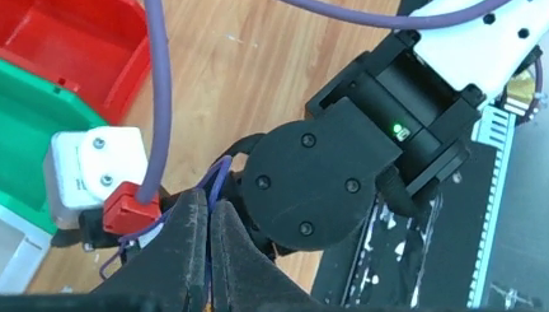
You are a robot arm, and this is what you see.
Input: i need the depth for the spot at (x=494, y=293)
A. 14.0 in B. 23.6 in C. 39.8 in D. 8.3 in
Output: B
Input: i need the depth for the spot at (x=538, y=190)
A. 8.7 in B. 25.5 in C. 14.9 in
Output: B
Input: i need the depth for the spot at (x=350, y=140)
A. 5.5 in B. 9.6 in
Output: B
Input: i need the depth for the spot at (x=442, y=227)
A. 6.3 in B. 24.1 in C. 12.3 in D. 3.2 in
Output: B
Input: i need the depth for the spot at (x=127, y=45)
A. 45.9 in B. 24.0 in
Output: B
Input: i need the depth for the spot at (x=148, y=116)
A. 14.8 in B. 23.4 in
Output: B
